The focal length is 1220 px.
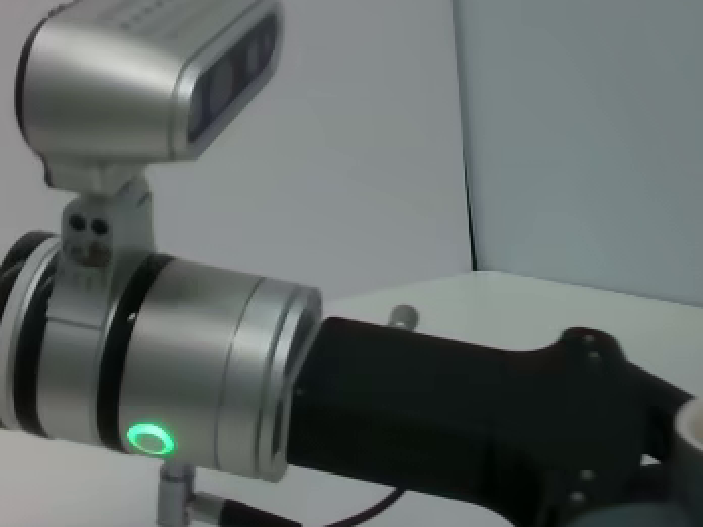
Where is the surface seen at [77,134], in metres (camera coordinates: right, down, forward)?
(-0.069, -0.033, 0.318)

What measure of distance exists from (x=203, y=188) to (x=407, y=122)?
173 millimetres

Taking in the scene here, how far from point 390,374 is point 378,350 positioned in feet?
0.033

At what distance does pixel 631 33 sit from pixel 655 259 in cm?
15.0

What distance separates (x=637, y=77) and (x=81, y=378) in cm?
52.5

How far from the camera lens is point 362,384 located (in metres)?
0.354

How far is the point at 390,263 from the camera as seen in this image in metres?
0.956

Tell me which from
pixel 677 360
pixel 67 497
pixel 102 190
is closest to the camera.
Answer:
pixel 102 190

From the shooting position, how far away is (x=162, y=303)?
1.173 ft

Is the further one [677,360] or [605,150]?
[605,150]

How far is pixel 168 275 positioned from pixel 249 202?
532 mm

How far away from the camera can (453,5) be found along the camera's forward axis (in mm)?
950

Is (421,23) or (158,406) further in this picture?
(421,23)

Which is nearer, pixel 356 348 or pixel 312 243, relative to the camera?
pixel 356 348

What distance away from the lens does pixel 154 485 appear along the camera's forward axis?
0.563 meters

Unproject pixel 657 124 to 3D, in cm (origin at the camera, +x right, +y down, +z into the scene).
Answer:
(19.7, -9.0, 77.6)

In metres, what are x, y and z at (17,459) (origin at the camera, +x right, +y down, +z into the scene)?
(-0.166, 0.098, 0.631)

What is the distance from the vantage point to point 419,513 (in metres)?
0.490

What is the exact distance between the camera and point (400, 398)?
351 mm

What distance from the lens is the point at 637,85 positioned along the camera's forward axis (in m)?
0.785

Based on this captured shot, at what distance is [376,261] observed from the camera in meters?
0.950

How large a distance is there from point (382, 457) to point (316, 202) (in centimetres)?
57.7

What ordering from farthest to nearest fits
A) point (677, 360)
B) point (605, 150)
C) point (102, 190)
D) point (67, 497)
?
point (605, 150) > point (677, 360) > point (67, 497) > point (102, 190)
